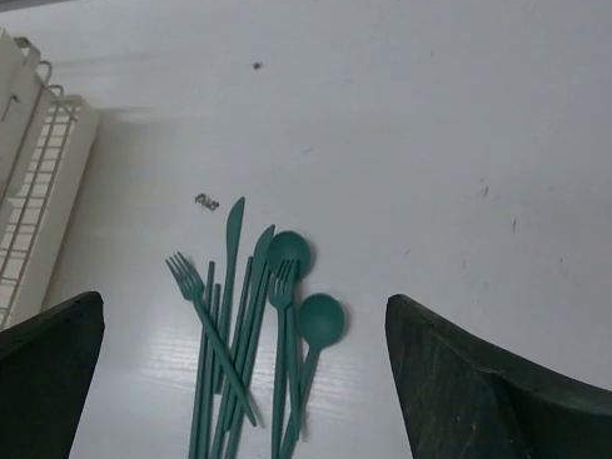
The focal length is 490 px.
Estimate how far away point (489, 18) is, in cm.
47.3
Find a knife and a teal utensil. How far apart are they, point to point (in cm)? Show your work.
Knife: pixel (234, 218), depth ≈ 48.8 cm
Teal utensil: pixel (190, 284), depth ≈ 47.8 cm
Offset in the image plane ≈ 7.7 cm
Depth offset = 48.8 − 47.8 = 1.0 cm
Total distance = √(offset in the image plane² + depth offset²) = √(7.7² + 1.0²) = 7.8 cm
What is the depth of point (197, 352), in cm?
45.3
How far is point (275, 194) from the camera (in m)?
0.483
